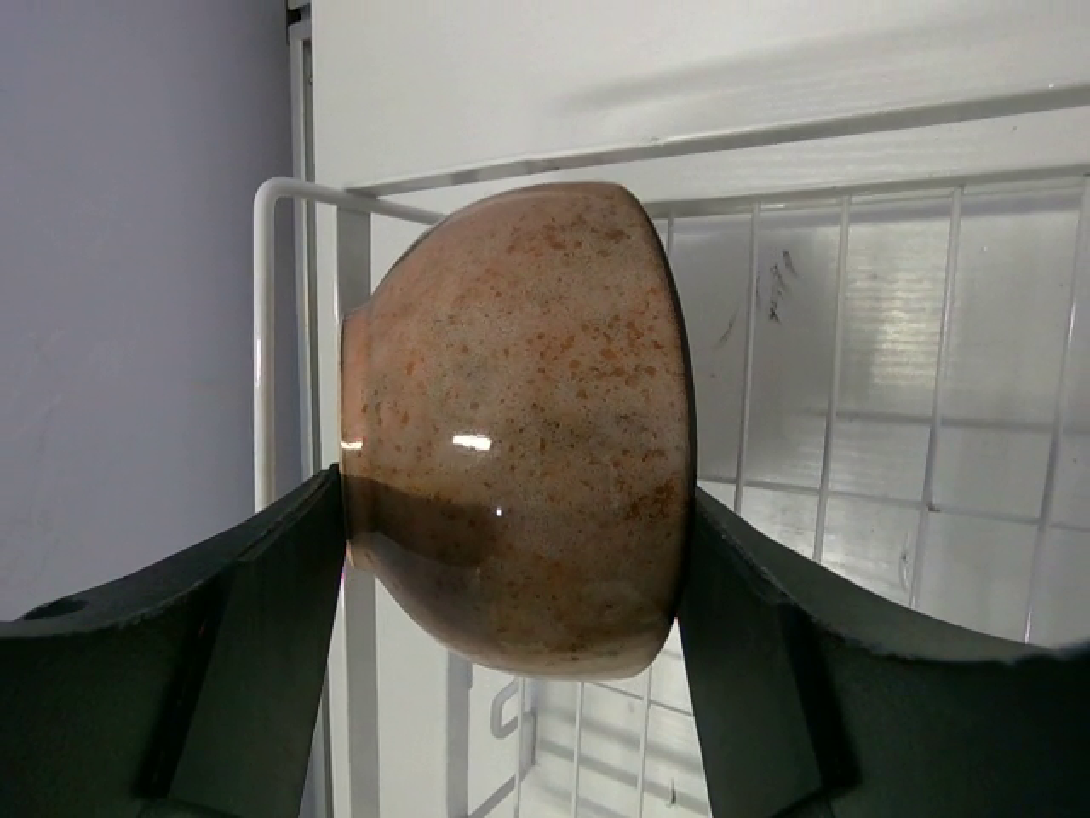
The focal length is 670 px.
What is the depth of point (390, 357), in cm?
12.4
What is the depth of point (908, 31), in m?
0.21
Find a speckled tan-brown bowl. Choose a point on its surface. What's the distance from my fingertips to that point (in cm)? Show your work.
Where the fingertips would meet: at (515, 492), depth ≈ 14.9 cm
Speckled tan-brown bowl: at (511, 409), depth ≈ 11.8 cm
Ahead = object depth − fingertip depth = 11.8 − 14.9 = -3.1 cm
Right of the fingertips ≈ 0.0 cm
Down from the fingertips ≈ -1.8 cm
Straight-line distance = √(ahead² + right² + down²) = √((-3.1)² + 0.0² + (-1.8)²) = 3.6 cm
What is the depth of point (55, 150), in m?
0.31
